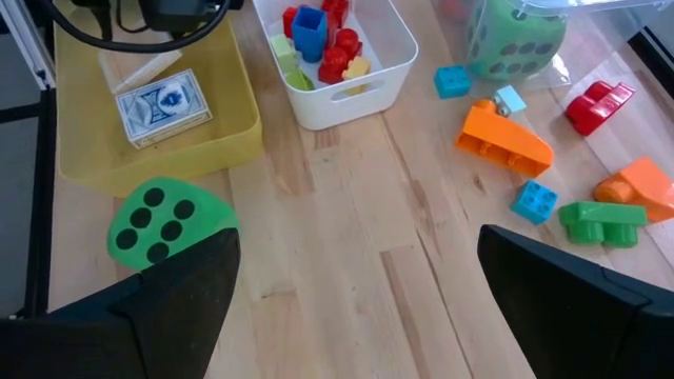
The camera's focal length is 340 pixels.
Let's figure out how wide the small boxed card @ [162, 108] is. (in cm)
Somewhere near 9.1 centimeters.
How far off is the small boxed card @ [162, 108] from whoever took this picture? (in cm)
The depth is 38.2 centimeters.
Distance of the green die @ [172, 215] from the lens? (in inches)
Somewhere near 10.8 inches.
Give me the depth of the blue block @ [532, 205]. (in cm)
I'd estimate 33.9 centimeters.
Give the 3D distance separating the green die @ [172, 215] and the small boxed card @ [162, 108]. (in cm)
That's roughly 16.6 centimeters.
